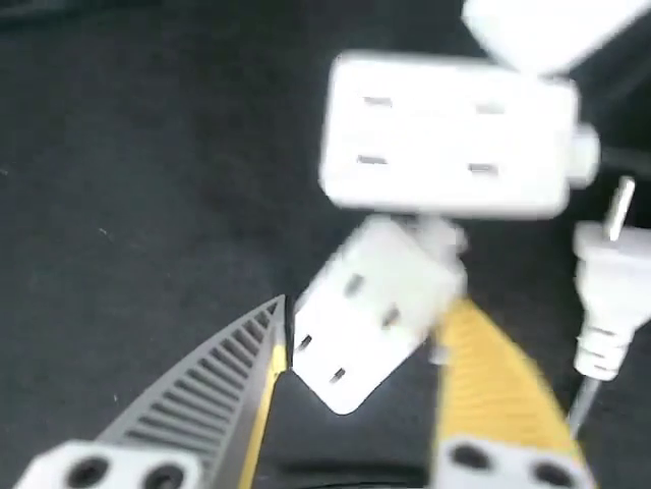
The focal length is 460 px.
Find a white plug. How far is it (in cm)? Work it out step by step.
Location: (378, 295)
Endpoints: (304, 380), (445, 223)
Apparent size = sqrt((445 - 304)**2 + (380 - 223)**2) = 211 px
Physical size ~ 5.8 cm
Depth = focal length * physical size / apparent size = 460 * 5.8 / 211 = 12.6 cm
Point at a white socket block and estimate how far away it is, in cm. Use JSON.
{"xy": [534, 36], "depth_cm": 9.1}
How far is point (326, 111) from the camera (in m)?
0.119
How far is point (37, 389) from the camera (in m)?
0.172
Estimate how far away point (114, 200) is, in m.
0.140
